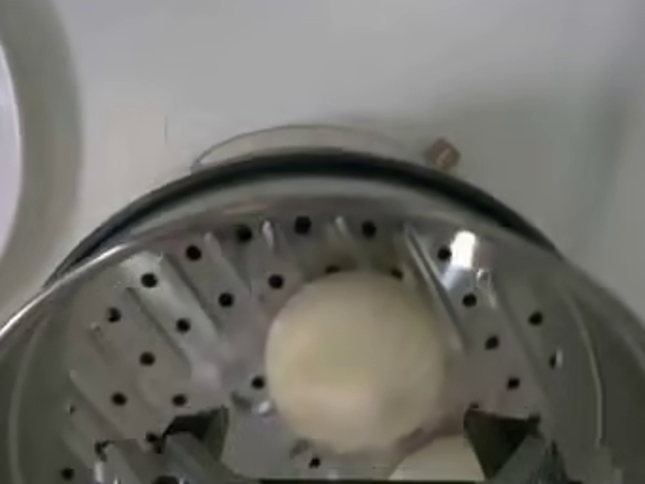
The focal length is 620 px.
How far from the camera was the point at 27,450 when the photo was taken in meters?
0.285

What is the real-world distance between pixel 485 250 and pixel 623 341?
0.243 ft

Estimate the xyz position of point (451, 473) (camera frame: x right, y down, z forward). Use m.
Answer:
(0.061, 0.110, 0.288)

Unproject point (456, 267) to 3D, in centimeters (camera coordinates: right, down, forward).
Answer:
(5.9, 1.1, 27.2)

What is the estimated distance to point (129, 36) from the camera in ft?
1.212

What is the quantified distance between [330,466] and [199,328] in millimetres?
97

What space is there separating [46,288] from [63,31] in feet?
0.770

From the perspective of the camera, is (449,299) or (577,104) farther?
(577,104)

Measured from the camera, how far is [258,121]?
1.278 feet

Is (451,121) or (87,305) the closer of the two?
(87,305)

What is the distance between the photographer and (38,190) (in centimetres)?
39.2

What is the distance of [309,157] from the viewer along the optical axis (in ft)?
0.806

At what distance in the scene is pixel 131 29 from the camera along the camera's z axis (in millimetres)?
368

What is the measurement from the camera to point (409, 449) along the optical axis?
298 millimetres

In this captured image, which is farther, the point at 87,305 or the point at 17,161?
the point at 17,161

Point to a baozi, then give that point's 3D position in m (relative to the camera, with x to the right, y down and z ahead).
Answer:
(354, 363), at (0.012, 0.048, 0.240)

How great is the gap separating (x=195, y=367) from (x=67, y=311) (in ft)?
0.201

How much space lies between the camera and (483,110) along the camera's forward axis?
39.8 cm
